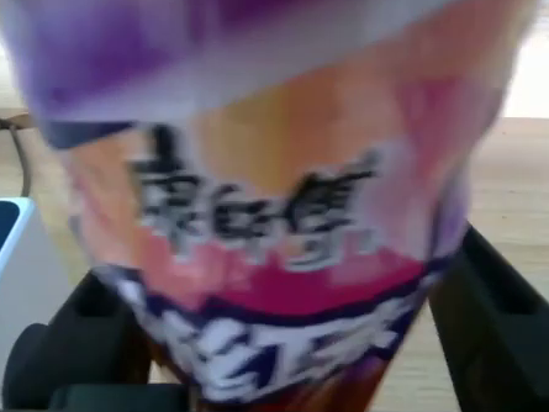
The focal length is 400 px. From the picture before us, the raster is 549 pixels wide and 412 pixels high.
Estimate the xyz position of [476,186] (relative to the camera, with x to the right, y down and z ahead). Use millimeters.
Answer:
(155, -14, 315)

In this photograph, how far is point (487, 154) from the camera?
0.357 m

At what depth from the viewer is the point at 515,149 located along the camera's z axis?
365mm

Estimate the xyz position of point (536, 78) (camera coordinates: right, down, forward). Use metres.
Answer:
(0.266, -0.130, 0.418)

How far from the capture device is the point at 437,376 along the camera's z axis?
183 mm

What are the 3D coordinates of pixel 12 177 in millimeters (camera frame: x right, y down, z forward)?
(-225, -25, 337)

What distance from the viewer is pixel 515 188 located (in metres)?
0.312

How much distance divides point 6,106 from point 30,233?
1.360ft

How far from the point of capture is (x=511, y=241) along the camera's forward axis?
26.2 cm

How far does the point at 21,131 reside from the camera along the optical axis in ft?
1.342

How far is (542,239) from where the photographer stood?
263 millimetres

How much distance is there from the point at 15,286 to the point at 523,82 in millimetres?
473

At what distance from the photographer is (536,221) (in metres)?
0.279

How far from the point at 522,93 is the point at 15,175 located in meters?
0.497

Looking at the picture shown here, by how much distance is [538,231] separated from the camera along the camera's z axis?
0.270 meters
